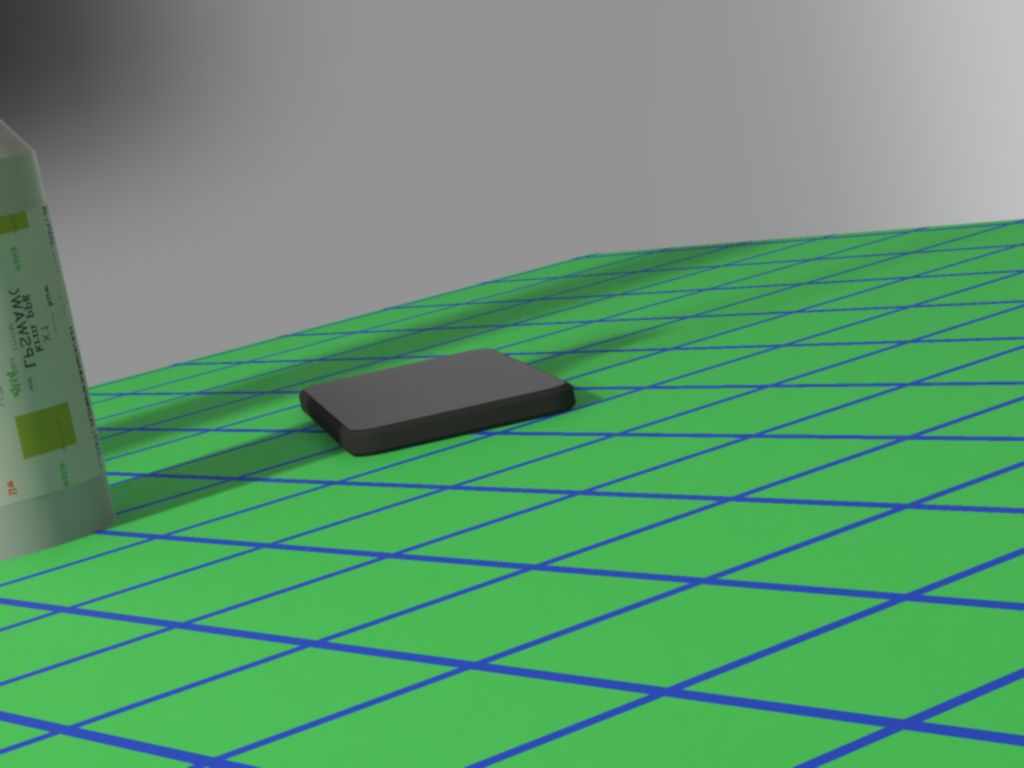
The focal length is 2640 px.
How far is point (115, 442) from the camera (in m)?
0.953
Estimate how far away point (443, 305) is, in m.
1.218
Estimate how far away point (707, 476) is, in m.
0.650
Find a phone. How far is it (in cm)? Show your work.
Pixel: (433, 401)
Opposite edges: (319, 425), (549, 375)
Span in the image = √((549 − 319)² + (425 − 375)²) = 235 px
True span ≈ 7.8 cm
Distance from the camera = focal length × true span / span in the image = 2640 × 7.8 / 235 = 87.6 cm
